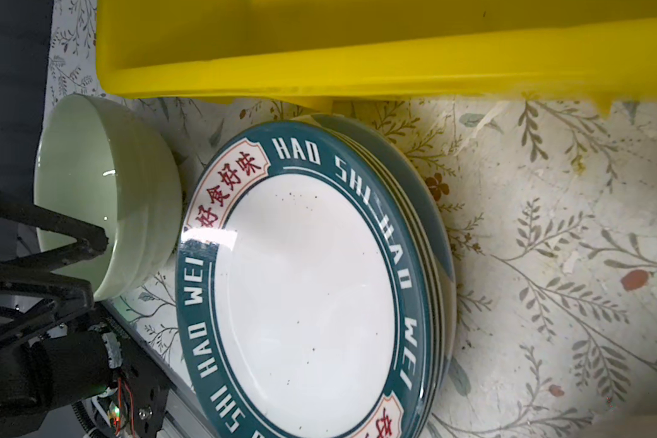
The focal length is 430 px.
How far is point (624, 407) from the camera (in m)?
0.184
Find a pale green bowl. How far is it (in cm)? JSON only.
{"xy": [89, 173], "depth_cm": 39.0}
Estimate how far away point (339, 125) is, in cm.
24.0
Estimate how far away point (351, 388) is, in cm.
23.5
